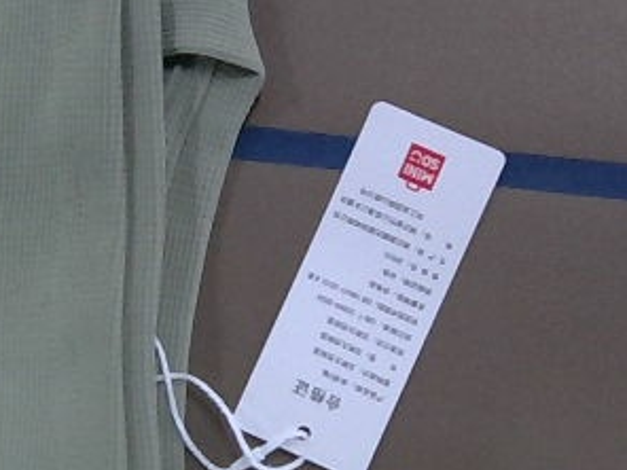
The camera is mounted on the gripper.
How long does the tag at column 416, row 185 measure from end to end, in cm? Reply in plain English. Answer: The physical length of the tag at column 416, row 185 comes to roughly 9.9 cm.
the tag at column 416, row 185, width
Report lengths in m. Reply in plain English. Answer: The real-world width of the tag at column 416, row 185 is close to 0.040 m.
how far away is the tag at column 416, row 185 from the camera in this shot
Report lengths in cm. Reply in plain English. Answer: The tag at column 416, row 185 lies at roughly 27.2 cm from the camera.
